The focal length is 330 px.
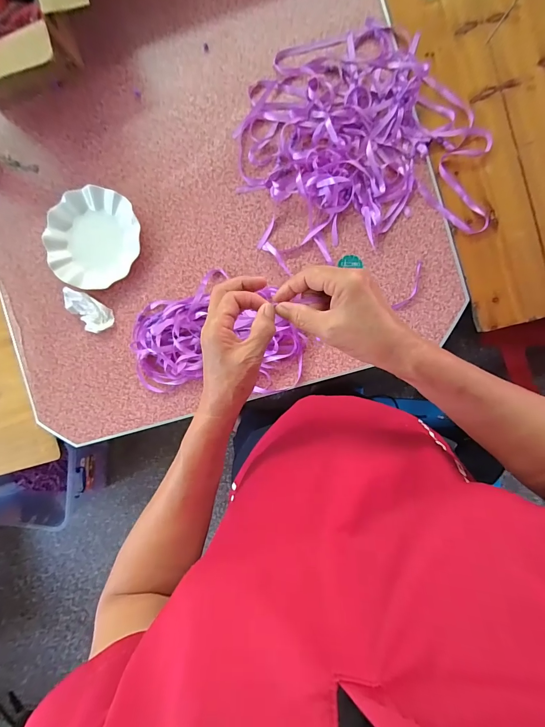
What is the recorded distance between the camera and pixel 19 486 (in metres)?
1.36

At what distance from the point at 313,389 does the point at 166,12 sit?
109.9 cm

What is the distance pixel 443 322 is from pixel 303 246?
282mm

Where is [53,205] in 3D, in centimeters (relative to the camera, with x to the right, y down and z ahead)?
(-42.3, -30.6, 63.9)

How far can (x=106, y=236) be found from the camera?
0.63 m

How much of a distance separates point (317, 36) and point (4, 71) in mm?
515

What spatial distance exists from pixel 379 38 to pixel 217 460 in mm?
740

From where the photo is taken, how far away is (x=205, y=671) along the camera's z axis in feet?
0.54

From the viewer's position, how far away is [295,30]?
23.03 inches

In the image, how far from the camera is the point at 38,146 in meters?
0.63

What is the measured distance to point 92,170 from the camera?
2.079ft

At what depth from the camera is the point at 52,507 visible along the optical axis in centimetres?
140.1

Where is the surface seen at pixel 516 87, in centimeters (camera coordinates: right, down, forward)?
(41.0, -46.3, 55.5)

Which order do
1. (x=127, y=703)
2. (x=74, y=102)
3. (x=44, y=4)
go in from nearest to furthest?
(x=127, y=703), (x=44, y=4), (x=74, y=102)

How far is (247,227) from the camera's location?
61.1 centimetres

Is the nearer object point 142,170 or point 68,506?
point 142,170

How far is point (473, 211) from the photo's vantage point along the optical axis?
0.57 meters

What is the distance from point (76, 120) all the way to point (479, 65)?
2.392ft

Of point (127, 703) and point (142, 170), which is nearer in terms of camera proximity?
point (127, 703)

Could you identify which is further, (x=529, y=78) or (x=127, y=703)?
(x=529, y=78)

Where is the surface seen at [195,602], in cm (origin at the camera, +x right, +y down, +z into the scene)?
(-4.6, 14.2, 19.6)

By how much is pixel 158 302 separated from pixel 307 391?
2.663ft

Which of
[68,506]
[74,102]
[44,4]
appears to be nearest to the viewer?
[44,4]
